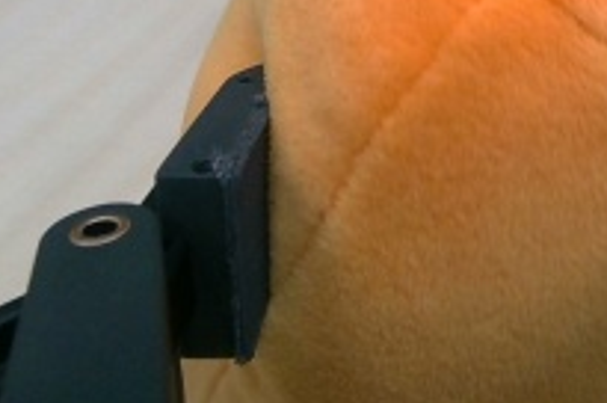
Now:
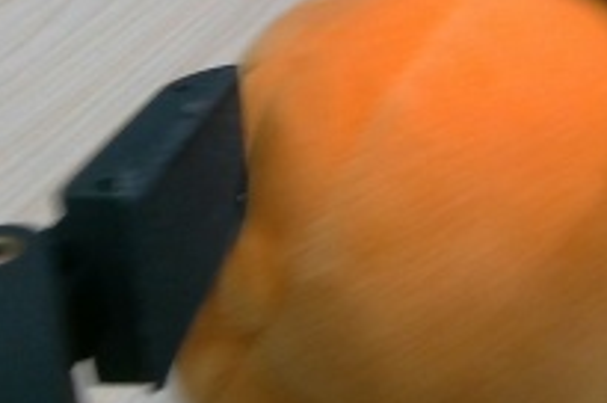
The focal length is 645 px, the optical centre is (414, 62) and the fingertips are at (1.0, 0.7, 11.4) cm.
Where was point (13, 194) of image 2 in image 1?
[38, 181]
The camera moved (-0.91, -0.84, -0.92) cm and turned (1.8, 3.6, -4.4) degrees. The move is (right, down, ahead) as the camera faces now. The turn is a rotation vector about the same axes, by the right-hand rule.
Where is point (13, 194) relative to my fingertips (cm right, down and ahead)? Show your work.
Same point in image 1: (38, 181)
Lens distortion: small
Corrected for the turn = (38, 181) rotated by (-1.8, -3.6, 4.4) degrees = (-30, 175)
Disparity in x = -30 - 13 = -43 px
Pixels from centre = -30 - 414 = -444 px
Depth = (focal length · move right - pixels from centre · move ahead) / disparity = (645 · (-0.91) - (-444) · (-0.92)) / (-43) = (-586.95 - 408.48) / (-43) = -995.43 / (-43) = 23.1 cm
Right of the camera = (x - centre x) · depth / focal length = (13 - 414) · 23.1 / 645 = -14.4 cm
Down from the camera = (y - centre y) · depth / focal length = (194 - 62) · 23.1 / 645 = 4.7 cm
From the fingertips = (right, down, depth) - fingertips = (-14.4, 4.7, 23.1) - (1.0, 0.7, 11.4) = (-15.4, 4.0, 11.7) cm
Is that point where the fingertips would close? no
